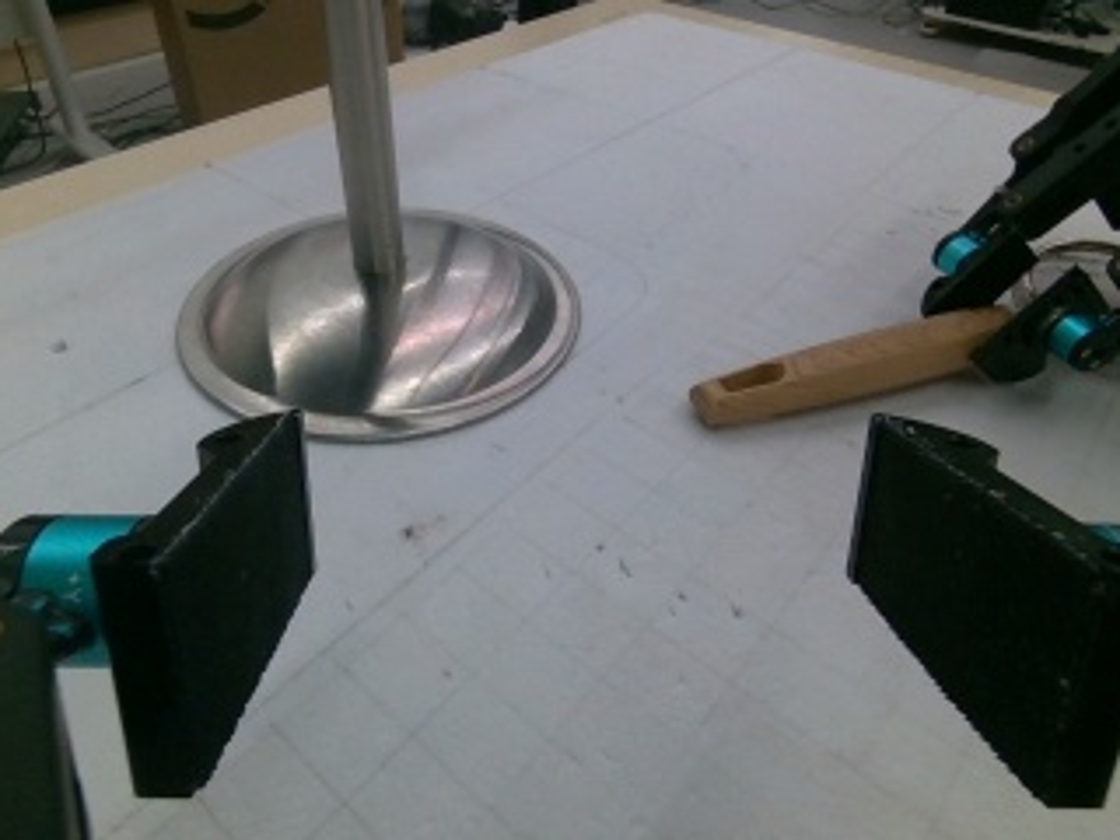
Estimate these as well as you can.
The handle at (x=897, y=358) — how wide is it in reality, in centimeters? Answer in JSON.
=> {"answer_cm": 2}
How far away from the viewer does the metal stand at (x=386, y=320) sit, in centimeters? Answer in JSON.
=> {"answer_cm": 28}
What's the distance from my viewpoint to the handle at (x=897, y=358), in centimeters? Answer in JSON.
=> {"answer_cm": 25}
